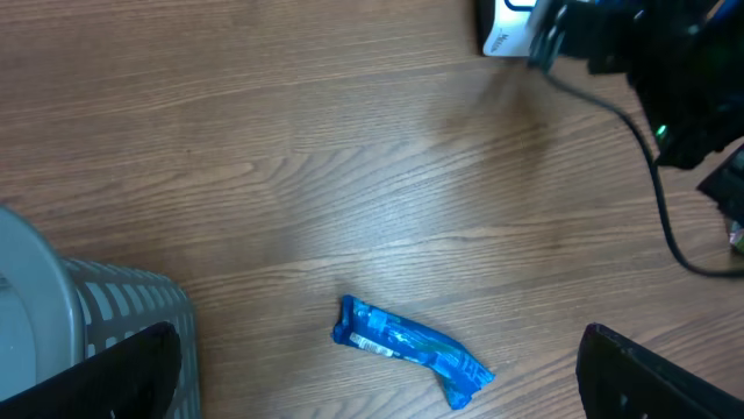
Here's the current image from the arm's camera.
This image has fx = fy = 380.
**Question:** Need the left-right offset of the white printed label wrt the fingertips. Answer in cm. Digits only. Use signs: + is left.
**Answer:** 0.9

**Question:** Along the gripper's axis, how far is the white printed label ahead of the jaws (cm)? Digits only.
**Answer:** 22.8

